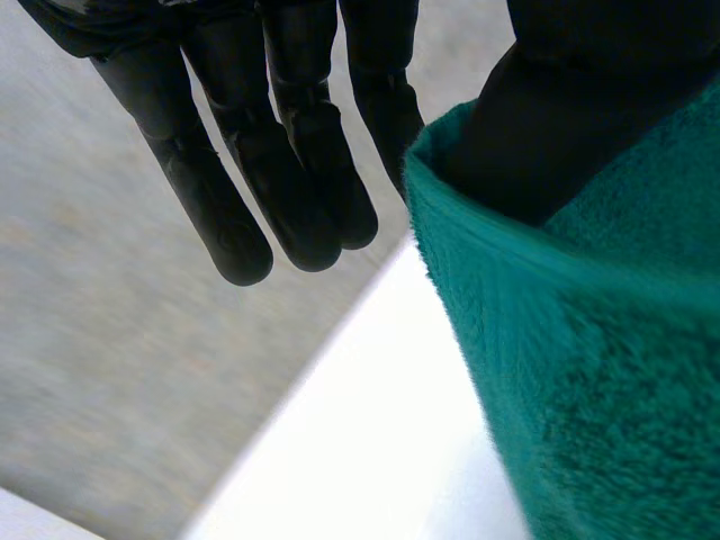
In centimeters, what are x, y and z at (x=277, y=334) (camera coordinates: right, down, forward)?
(-13.3, 9.7, 70.3)

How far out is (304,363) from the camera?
0.72 m

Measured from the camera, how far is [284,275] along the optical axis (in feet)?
2.31

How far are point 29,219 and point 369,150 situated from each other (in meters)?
0.50

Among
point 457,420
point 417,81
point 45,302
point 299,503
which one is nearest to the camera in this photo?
point 457,420

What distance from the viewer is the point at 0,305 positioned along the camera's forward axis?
0.56 m

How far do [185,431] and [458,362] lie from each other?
444 mm

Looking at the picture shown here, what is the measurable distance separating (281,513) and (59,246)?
44.7cm

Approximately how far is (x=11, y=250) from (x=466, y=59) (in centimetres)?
79.1

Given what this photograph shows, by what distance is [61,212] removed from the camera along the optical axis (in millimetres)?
583

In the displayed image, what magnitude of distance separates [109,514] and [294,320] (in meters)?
0.38

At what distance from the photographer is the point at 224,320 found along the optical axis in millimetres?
670

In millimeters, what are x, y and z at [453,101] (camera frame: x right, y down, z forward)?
(172, -320, 817)

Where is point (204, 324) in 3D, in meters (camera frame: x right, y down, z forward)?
(-0.235, 0.076, 0.659)

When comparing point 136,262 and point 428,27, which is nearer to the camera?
point 136,262

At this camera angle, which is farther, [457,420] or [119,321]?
[119,321]

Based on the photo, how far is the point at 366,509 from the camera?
39.2 cm

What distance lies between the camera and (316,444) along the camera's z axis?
1.748 feet

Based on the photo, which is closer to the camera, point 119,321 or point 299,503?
point 299,503

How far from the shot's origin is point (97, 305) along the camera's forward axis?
603mm

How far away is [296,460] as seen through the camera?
543 millimetres

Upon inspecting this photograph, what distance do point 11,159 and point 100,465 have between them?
1.397ft

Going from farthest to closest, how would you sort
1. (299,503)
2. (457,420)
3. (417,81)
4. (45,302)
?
(417,81) → (45,302) → (299,503) → (457,420)
